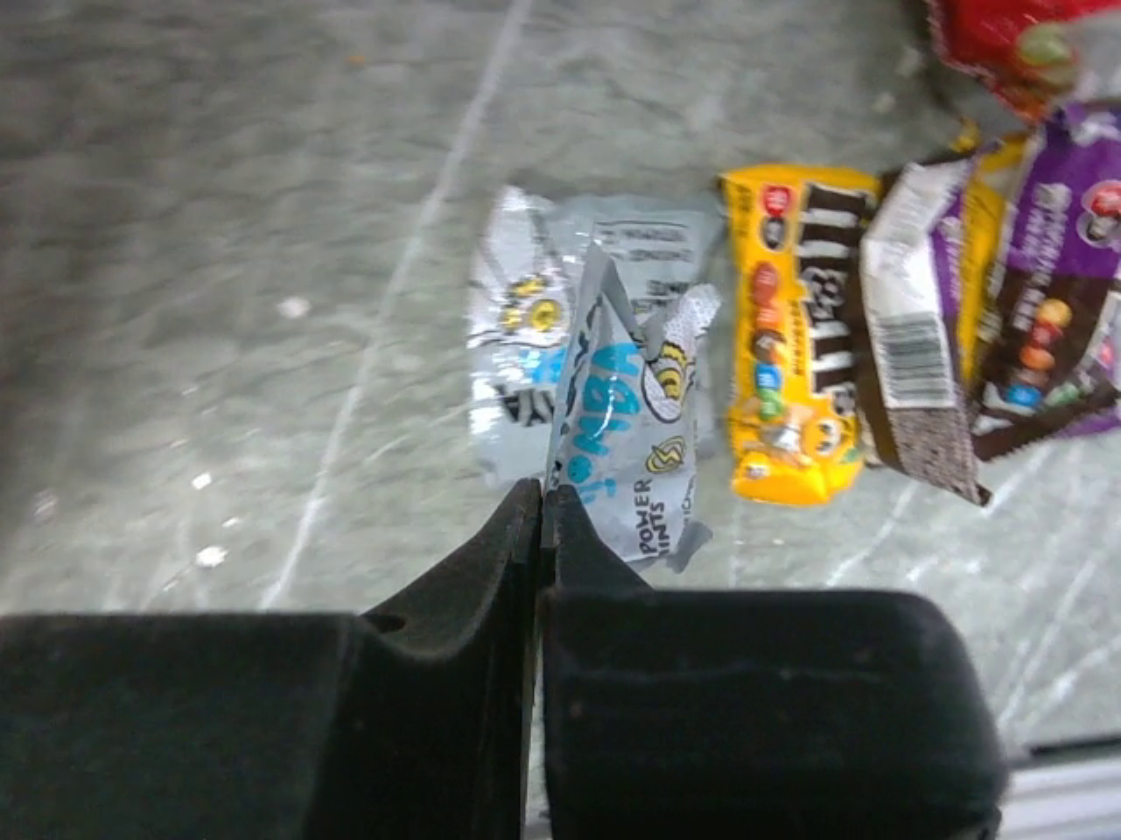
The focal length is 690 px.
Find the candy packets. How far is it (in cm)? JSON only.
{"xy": [797, 350], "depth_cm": 23.4}
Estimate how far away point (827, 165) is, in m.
0.244
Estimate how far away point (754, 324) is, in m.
0.234
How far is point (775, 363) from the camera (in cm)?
23.4
